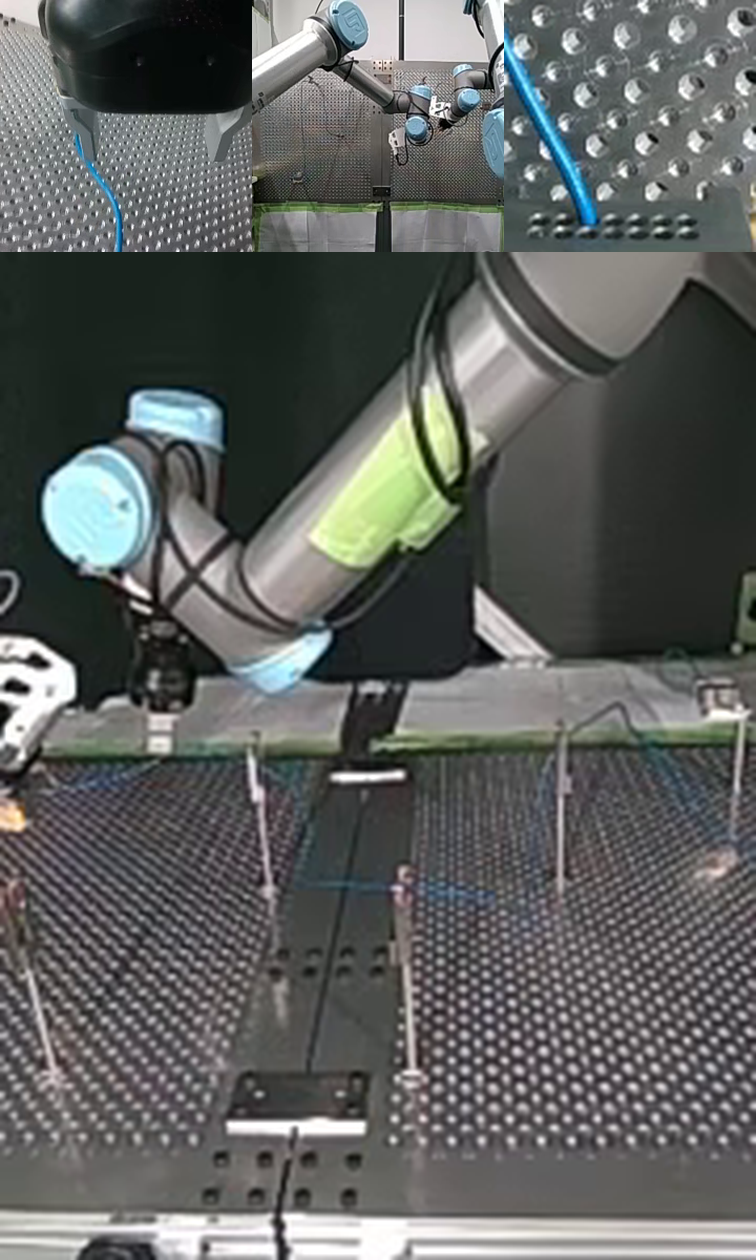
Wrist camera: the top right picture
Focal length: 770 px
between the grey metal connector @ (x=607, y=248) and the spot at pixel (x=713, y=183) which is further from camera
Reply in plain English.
Of the pair the grey metal connector @ (x=607, y=248) and the spot at pixel (x=713, y=183), the one farther out is the spot at pixel (x=713, y=183).
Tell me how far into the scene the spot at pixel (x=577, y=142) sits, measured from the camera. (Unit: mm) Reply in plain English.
The distance between the camera and the spot at pixel (x=577, y=142) comes out to 288 mm.
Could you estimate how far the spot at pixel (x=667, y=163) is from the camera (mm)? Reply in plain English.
From the look of it, the spot at pixel (x=667, y=163) is 279 mm from the camera.
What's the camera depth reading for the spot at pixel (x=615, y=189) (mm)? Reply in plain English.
The photo places the spot at pixel (x=615, y=189) at a depth of 292 mm.
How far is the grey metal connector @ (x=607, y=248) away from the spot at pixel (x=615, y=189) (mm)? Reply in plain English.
Between the grey metal connector @ (x=607, y=248) and the spot at pixel (x=615, y=189), the distance is 182 mm.
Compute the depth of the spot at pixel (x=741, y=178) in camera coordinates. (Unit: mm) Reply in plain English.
Looking through the camera, the spot at pixel (x=741, y=178) is about 272 mm away.
